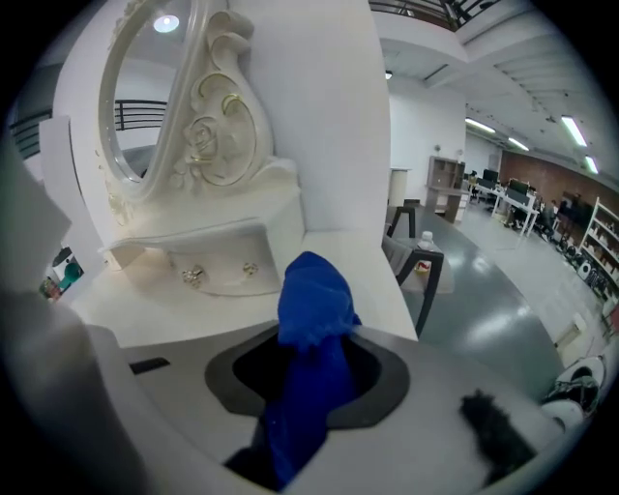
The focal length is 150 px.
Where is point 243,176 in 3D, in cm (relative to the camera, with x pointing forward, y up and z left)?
(18.9, 10.7, 10.0)

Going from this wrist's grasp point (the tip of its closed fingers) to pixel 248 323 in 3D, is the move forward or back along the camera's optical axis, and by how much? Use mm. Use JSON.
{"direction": "forward", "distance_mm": 21}

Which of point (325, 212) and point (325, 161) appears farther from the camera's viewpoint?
point (325, 212)

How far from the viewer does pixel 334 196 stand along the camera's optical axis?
0.771 feet

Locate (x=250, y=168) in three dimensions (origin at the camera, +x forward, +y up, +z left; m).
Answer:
(0.182, 0.114, 0.085)

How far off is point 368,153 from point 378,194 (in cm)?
7.0

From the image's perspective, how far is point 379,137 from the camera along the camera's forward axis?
0.18 meters

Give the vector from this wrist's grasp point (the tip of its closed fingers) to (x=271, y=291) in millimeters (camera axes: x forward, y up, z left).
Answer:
(47, 7, 37)

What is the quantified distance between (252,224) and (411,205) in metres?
3.31

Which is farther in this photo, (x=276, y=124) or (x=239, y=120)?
(x=276, y=124)

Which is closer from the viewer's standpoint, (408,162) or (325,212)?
(325,212)

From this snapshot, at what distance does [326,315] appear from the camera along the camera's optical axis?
0.268 feet

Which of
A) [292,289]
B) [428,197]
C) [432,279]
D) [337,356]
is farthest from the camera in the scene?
[428,197]

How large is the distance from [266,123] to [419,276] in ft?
2.28

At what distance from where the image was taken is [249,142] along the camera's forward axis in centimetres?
16.1

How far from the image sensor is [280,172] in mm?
186

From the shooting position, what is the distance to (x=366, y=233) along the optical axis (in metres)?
0.25

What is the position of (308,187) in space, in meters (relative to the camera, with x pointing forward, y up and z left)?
(0.231, 0.103, 0.005)

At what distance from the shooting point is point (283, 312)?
0.09 meters

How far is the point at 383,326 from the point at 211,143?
0.31 metres

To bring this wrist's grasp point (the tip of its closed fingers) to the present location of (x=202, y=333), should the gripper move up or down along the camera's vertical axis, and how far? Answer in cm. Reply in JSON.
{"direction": "down", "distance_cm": 3.4}

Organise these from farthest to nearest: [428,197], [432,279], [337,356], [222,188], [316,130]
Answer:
[428,197] > [432,279] > [222,188] > [316,130] > [337,356]

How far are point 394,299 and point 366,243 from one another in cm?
10.9

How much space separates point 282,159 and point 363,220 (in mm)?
171

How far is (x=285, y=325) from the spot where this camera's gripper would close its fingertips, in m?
0.03

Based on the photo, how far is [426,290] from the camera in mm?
473

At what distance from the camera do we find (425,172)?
2.22 meters
